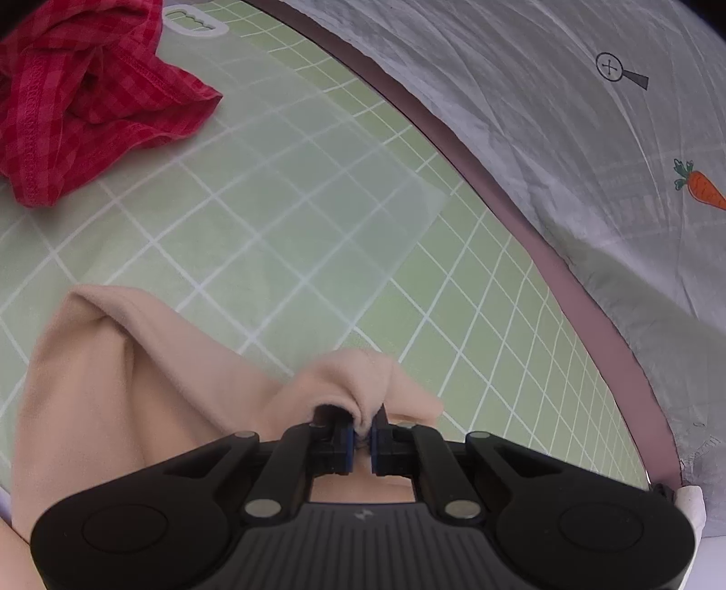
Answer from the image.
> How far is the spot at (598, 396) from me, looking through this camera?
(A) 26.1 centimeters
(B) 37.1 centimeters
B
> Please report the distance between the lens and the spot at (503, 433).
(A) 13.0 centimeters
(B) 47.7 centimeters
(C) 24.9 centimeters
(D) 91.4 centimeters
C
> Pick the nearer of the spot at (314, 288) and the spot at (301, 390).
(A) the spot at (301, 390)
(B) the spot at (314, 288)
A
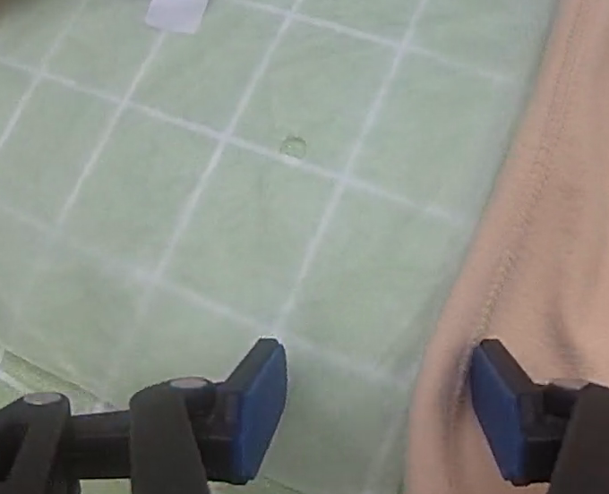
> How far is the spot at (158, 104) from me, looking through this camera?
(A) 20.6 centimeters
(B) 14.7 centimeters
A
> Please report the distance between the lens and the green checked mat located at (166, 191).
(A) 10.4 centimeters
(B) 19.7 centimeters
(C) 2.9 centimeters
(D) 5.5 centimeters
B
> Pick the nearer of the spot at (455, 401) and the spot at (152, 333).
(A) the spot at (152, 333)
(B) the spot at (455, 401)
B
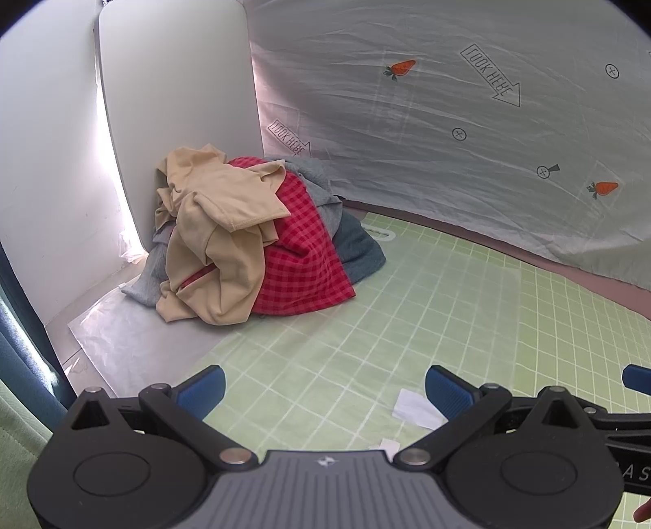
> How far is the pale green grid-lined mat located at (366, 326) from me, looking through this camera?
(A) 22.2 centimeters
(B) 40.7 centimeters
B
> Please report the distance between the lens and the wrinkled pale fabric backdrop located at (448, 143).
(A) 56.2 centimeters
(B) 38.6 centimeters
A
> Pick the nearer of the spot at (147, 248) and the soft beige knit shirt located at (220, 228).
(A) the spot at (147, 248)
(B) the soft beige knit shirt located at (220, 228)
B
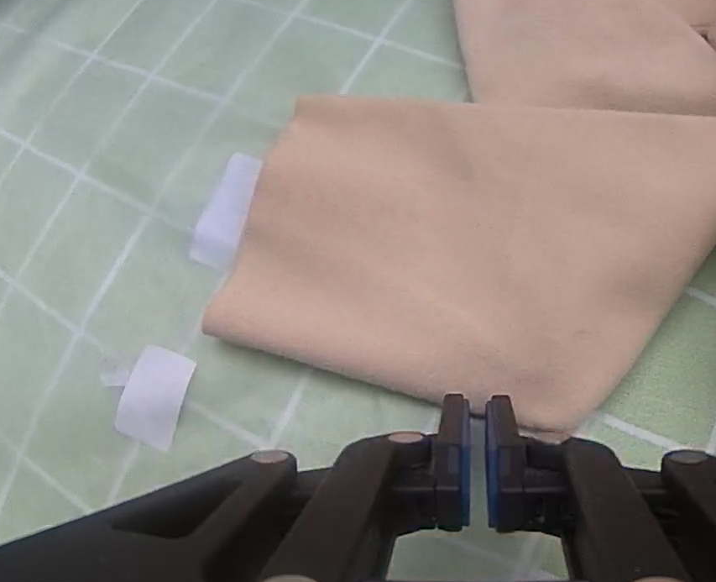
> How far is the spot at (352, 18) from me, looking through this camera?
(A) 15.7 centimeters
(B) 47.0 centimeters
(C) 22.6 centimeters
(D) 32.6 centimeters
C
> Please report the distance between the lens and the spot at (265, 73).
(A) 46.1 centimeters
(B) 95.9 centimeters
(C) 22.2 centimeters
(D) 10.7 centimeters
C
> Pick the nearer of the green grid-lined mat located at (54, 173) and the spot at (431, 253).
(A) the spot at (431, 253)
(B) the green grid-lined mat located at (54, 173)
A
